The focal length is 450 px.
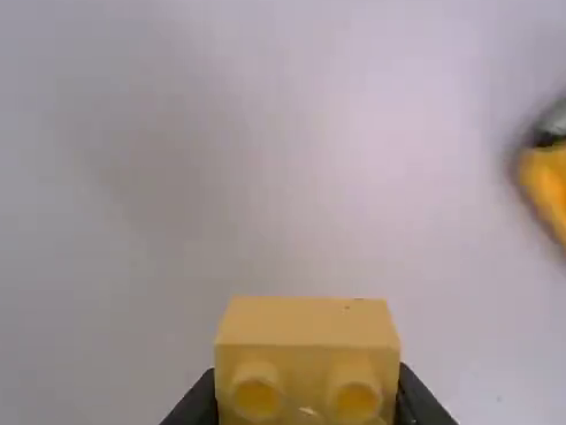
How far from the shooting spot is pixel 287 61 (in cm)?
14.3

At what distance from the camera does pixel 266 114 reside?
0.146m

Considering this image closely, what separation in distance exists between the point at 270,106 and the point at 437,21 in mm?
59

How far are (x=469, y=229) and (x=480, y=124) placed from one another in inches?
1.41

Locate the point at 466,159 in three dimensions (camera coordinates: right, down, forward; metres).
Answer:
(0.062, -0.018, 0.149)

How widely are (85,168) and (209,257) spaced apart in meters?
0.049

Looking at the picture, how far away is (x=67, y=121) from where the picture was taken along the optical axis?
0.475 ft

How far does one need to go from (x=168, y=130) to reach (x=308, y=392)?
0.324 ft

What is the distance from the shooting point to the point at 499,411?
166 mm

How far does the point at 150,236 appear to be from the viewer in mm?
152

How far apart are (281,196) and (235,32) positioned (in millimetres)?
53

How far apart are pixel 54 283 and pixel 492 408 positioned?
167 mm

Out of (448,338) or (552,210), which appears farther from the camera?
(448,338)

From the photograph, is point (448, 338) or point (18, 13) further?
point (448, 338)

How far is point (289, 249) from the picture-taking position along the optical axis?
153mm

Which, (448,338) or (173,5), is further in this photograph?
(448,338)

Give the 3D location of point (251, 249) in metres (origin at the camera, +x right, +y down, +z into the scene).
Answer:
(-0.011, 0.013, 0.153)

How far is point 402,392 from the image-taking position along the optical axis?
0.250 feet

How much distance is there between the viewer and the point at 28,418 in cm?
16.2

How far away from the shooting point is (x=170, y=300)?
6.13 inches

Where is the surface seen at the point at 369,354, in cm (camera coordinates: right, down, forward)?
(1.5, 2.4, 7.5)
